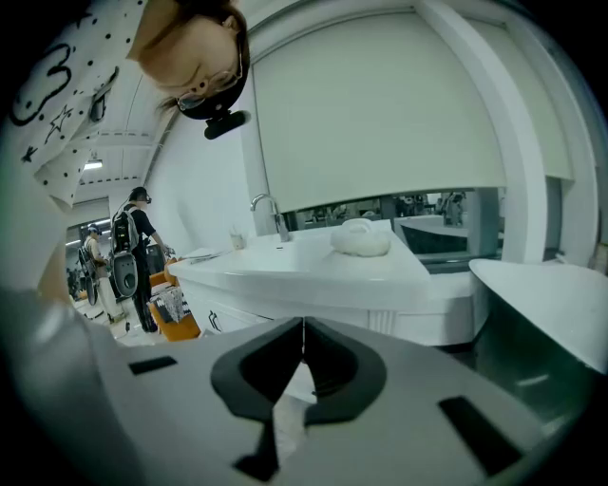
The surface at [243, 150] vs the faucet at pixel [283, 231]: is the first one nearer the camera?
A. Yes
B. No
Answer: B
